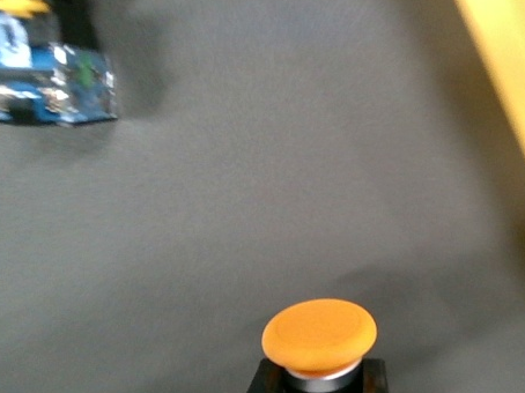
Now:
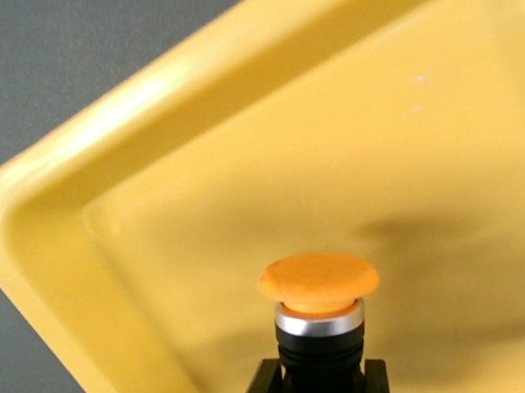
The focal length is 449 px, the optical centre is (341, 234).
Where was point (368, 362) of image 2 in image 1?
on the gripper
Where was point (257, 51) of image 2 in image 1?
out of view
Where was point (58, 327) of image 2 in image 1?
out of view
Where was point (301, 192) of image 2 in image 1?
out of view
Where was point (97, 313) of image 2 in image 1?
out of view
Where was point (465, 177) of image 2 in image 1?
out of view
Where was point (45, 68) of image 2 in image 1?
out of view
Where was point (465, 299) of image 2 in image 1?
out of view
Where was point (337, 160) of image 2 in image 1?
out of view
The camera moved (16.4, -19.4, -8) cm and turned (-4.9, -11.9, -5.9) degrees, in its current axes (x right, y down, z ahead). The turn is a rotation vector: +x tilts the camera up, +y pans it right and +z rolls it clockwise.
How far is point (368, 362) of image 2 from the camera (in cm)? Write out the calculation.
Match in image 1: it moves with the camera, so can't triangulate
Depth: about 15.5 cm
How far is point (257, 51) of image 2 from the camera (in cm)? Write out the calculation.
Match in image 1: out of view, so can't triangulate
Depth: about 13.8 cm
